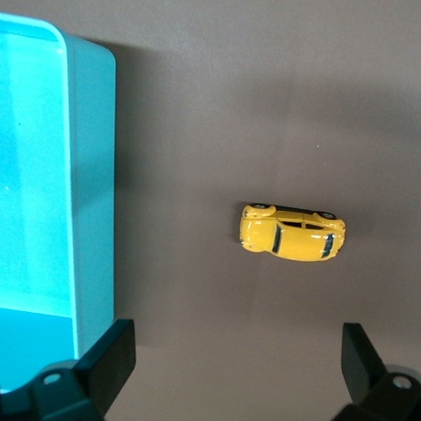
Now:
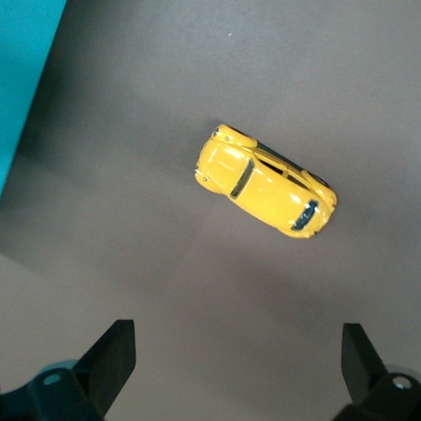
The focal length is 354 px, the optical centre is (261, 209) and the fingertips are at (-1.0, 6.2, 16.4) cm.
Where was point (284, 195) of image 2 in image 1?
[308, 239]
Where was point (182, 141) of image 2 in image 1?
[224, 225]
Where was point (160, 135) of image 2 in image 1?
[207, 226]
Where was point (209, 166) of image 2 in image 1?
[250, 237]
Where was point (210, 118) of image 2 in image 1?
[237, 202]
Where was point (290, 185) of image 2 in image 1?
[309, 232]
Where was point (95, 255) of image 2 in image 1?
[193, 321]
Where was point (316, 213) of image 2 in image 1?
[334, 238]
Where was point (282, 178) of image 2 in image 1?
[302, 230]
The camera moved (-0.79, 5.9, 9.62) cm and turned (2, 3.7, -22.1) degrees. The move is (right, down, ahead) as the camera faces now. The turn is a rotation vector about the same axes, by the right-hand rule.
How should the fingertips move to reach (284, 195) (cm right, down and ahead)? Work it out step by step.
In image 1: (308, 239)
Lens distortion: small
Corrected for the turn = (308, 239) rotated by (-2, -3.7, 22.1) degrees = (269, 262)
Parallax in y = 262 - 195 = 67 px
Pixels from centre = 262 - 209 = 53 px
Depth = (focal length · move down - pixels from centre · move ahead) / parallax = (354 · 5.9 - 53 · 9.62) / 67 = (2088.6 - 509.86) / 67 = 1578.74 / 67 = 23.6 cm
Right of the camera = (x - centre x) · depth / focal length = (284 - 261) · 23.6 / 354 = 1.5 cm
Down from the camera = (y - centre y) · depth / focal length = (195 - 209) · 23.6 / 354 = -0.9 cm
From the fingertips = (right, down, depth) - fingertips = (1.5, -0.9, 23.6) - (-1.0, 6.2, 16.4) = (2.5, -7.1, 7.2) cm
Between the fingers? no
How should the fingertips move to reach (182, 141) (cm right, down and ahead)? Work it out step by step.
In image 1: (224, 225)
Lens distortion: small
Corrected for the turn = (224, 225) rotated by (-2, -3.7, 22.1) degrees = (195, 218)
Parallax in y = 218 - 141 = 77 px
Pixels from centre = 218 - 209 = 9 px
Depth = (focal length · move down - pixels from centre · move ahead) / parallax = (354 · 5.9 - 9 · 9.62) / 77 = (2088.6 - 86.58) / 77 = 2002.02 / 77 = 26.0 cm
Right of the camera = (x - centre x) · depth / focal length = (182 - 261) · 26.0 / 354 = -5.8 cm
Down from the camera = (y - centre y) · depth / focal length = (141 - 209) · 26.0 / 354 = -5.0 cm
From the fingertips = (right, down, depth) - fingertips = (-5.8, -5.0, 26.0) - (-1.0, 6.2, 16.4) = (-4.8, -11.2, 9.6) cm
Between the fingers? no
